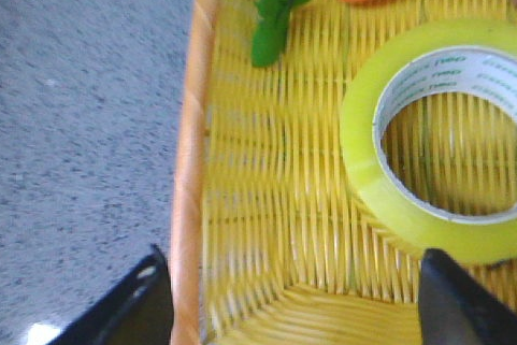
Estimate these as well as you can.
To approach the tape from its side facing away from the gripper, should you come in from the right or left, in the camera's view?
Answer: right
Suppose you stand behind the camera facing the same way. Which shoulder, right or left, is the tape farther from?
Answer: left
